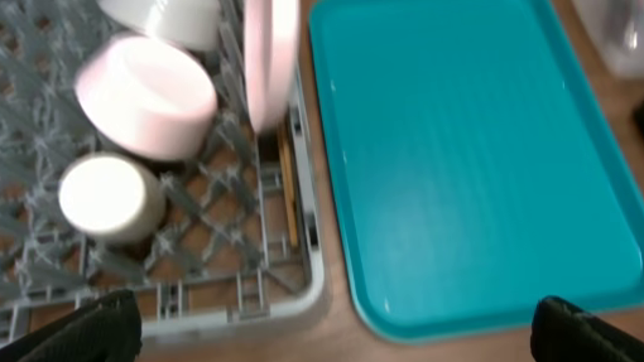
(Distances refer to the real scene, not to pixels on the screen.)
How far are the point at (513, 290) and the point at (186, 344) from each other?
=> About 302 millimeters.
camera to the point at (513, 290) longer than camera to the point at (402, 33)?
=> No.
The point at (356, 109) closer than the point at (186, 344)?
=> No.
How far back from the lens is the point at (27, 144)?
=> About 429 millimeters.
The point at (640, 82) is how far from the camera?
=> About 464 millimeters.
